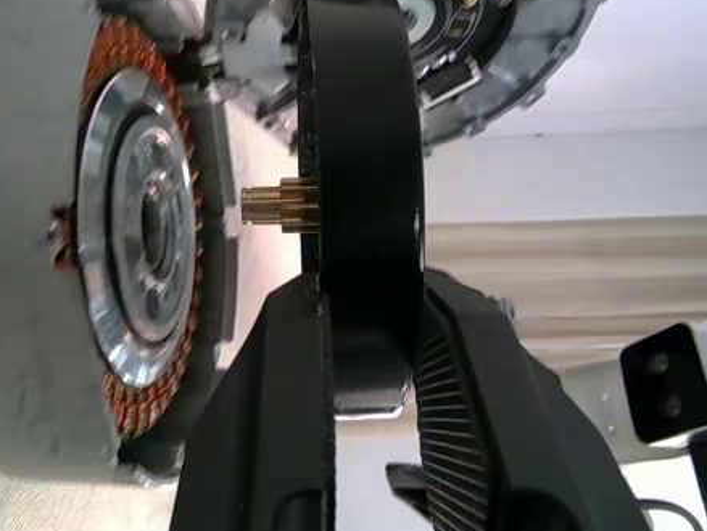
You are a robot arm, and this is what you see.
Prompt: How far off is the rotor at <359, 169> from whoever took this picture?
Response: Its depth is about 87 mm.

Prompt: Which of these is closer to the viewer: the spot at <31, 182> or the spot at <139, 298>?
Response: The spot at <31, 182> sits closer.

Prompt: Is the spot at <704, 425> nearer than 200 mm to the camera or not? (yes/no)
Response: No

